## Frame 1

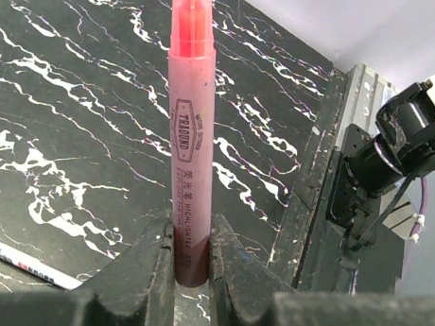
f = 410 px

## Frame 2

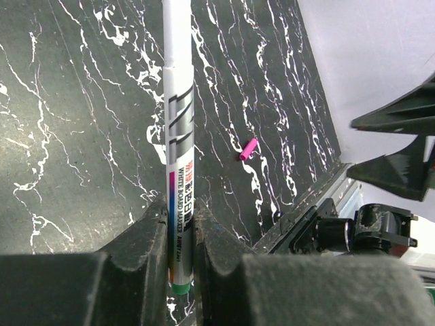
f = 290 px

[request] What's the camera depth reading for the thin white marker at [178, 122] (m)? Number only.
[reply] 0.091
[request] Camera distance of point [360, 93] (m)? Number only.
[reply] 0.723
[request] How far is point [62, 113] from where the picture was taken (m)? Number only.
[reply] 0.252
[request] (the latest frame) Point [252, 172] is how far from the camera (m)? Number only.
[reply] 0.463
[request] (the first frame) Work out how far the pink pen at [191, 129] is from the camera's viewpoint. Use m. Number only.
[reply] 0.099
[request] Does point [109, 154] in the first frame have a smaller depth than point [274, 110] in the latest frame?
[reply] Yep.
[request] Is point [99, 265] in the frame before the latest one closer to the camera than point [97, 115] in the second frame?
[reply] Nope.
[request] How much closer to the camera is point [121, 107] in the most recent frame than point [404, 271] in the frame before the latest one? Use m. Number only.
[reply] 0.201
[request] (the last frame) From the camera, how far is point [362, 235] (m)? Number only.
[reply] 0.495
